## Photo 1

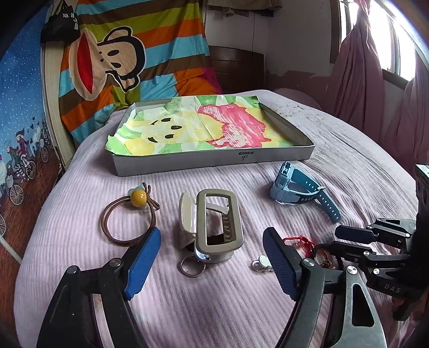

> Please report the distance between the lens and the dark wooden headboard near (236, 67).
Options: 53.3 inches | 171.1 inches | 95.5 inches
53.3 inches
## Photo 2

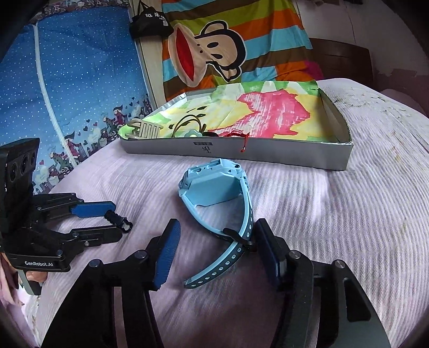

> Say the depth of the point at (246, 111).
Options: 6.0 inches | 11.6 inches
11.6 inches
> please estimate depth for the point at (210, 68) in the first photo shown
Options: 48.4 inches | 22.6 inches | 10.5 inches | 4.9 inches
48.4 inches
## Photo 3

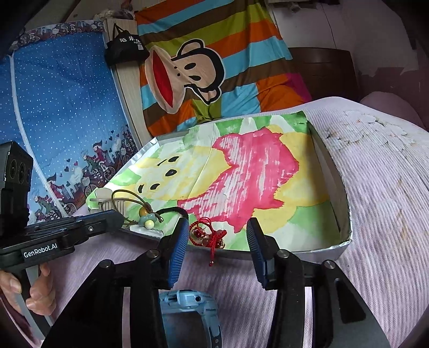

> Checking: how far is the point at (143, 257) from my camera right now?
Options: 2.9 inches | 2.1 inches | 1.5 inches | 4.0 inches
2.9 inches
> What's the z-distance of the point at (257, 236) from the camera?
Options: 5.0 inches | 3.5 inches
3.5 inches
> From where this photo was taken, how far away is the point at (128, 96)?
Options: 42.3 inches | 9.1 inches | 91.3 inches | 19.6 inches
42.3 inches
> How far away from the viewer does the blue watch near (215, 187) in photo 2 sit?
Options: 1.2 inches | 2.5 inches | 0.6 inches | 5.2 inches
5.2 inches
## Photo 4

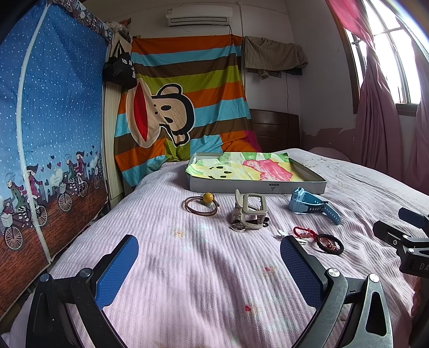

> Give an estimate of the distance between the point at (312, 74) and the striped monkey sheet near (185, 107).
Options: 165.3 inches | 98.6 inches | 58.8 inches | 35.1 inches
58.8 inches
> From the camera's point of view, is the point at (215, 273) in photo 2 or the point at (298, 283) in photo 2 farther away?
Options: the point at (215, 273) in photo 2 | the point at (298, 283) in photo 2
the point at (215, 273) in photo 2
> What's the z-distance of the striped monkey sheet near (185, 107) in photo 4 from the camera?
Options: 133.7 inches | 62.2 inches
62.2 inches
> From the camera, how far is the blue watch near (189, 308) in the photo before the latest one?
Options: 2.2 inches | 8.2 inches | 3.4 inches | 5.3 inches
3.4 inches
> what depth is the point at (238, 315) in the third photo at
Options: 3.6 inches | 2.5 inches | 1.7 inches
3.6 inches
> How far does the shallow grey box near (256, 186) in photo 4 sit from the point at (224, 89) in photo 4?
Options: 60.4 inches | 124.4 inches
60.4 inches
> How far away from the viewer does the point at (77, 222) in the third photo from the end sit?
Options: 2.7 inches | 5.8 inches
5.8 inches
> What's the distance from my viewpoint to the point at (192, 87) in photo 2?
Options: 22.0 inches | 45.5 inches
45.5 inches
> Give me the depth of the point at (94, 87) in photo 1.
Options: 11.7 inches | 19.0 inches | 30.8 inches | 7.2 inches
30.8 inches
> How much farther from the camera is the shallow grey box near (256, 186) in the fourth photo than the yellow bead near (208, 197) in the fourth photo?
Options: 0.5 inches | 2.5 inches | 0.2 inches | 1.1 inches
2.5 inches
